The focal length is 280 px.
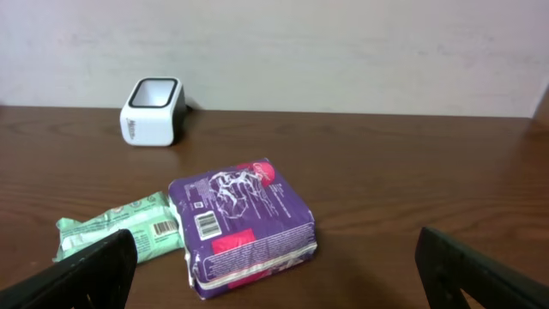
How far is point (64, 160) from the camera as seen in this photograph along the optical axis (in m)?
0.44

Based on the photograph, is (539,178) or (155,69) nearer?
(539,178)

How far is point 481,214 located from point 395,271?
15.6 centimetres

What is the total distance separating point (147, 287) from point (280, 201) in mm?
147

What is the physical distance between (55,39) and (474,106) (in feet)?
2.81

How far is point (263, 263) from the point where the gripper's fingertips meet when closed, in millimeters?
160

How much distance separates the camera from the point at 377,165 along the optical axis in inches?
16.90

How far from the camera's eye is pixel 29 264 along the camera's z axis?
0.28 m

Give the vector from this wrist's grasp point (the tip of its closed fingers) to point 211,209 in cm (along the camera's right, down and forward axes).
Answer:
(-5.5, 1.7, 16.0)

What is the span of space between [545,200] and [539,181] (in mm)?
48

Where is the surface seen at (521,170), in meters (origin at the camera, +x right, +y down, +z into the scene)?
(0.377, 0.026, 0.415)

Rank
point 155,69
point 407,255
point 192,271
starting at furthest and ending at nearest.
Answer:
point 155,69 > point 407,255 > point 192,271

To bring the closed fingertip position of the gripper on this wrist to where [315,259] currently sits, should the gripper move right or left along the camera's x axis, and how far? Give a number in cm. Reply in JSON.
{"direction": "right", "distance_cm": 4.4}

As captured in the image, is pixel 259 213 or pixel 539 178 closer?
pixel 259 213

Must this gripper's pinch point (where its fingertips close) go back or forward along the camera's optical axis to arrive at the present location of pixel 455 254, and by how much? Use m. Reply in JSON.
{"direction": "back", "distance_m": 0.018}

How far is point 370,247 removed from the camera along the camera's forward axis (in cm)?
29.6

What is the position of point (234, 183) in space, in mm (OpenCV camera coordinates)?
(-38, 30, 285)

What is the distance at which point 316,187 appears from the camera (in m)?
0.38

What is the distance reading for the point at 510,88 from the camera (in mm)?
558

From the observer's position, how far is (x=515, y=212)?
0.34 m

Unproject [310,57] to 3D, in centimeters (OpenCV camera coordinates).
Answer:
(7.5, -18.7, 53.9)

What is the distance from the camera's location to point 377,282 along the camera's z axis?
261 mm

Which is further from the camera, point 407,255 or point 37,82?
point 37,82

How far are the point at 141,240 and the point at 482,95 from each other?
2.187 feet

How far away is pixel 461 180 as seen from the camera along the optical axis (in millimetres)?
395

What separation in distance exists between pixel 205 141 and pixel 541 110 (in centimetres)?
67.7

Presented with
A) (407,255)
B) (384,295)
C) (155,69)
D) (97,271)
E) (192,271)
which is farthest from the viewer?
(155,69)
